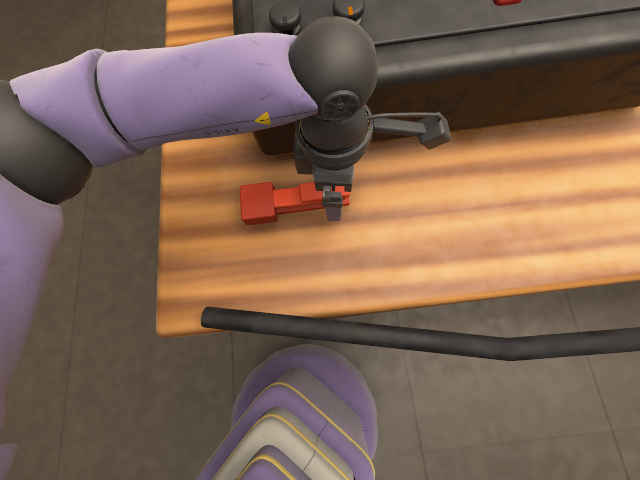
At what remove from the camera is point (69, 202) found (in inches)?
51.17

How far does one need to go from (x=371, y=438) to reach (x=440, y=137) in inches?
32.97

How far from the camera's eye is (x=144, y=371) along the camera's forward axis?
3.592 feet

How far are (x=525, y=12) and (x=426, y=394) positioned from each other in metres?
1.038

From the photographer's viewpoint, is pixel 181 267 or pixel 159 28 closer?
pixel 181 267

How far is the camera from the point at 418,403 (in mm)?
1019

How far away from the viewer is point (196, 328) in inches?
15.35

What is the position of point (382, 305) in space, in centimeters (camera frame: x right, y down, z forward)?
(7.8, 8.2, 38.5)

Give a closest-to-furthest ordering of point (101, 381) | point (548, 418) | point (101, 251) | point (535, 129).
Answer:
point (535, 129), point (548, 418), point (101, 381), point (101, 251)

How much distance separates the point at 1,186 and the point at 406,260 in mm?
372

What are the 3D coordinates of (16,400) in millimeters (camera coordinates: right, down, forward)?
(-1077, 570, 1092)

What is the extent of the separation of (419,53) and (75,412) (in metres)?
1.451

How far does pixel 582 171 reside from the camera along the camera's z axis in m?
0.418

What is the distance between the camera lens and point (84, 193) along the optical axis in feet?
4.290

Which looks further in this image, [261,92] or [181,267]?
[181,267]

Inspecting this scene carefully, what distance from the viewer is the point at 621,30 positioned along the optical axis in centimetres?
32.1

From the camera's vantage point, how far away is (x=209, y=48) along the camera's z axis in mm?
192

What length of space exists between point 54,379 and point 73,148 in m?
1.321

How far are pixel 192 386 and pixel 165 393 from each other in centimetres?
9.6

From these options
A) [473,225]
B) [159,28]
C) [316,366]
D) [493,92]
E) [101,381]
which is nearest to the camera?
[493,92]

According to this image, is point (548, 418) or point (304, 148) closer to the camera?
point (304, 148)

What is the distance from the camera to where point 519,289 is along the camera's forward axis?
381mm

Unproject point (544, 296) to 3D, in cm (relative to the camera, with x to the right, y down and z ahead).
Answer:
(79.5, 20.0, 109.0)
